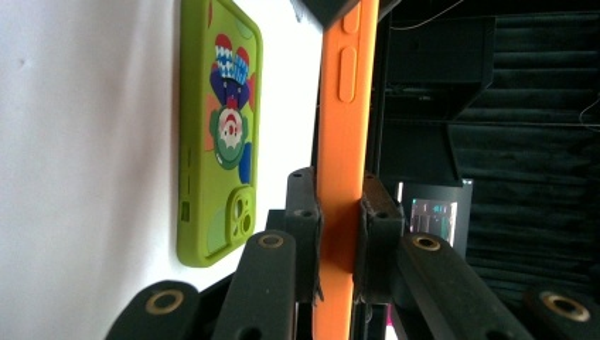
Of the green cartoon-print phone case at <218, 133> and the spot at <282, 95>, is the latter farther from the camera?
yes
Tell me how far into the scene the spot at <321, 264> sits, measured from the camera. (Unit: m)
About 0.088 m from the camera.
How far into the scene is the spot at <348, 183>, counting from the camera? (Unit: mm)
It's roughly 83 mm from the lens.
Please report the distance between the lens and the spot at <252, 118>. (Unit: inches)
Around 8.6 in.
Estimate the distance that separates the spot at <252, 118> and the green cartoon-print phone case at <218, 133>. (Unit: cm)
Just about 4.8 cm.
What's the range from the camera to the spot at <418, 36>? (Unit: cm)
Around 118.1 cm.
